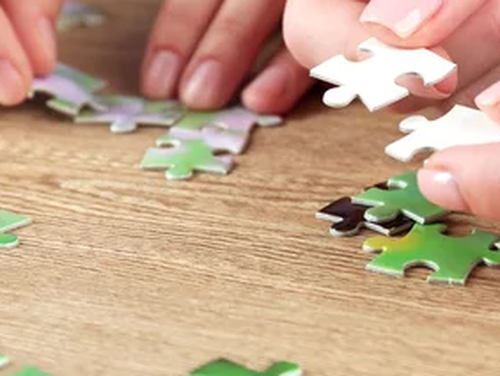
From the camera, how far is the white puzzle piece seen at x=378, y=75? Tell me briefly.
The white puzzle piece seen at x=378, y=75 appears at a camera distance of 30.0 centimeters.

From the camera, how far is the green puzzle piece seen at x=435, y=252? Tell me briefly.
The green puzzle piece seen at x=435, y=252 appears at a camera distance of 29.7 centimeters.

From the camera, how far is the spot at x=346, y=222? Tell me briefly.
The spot at x=346, y=222 appears at a camera distance of 31.0 centimeters.

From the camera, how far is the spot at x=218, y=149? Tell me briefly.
The spot at x=218, y=149 appears at a camera distance of 34.6 centimeters.

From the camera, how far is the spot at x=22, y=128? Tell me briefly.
The spot at x=22, y=128 appears at a camera distance of 36.1 centimeters.

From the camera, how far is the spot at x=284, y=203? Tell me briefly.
The spot at x=284, y=203 appears at a camera distance of 32.1 centimeters.

